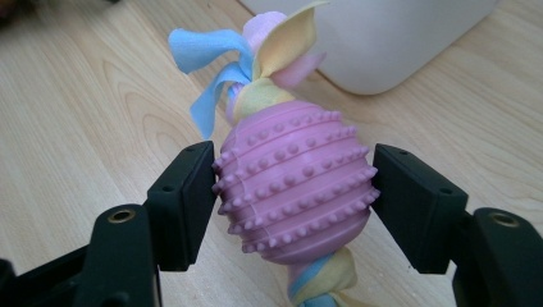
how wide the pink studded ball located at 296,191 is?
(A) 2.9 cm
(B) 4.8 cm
B
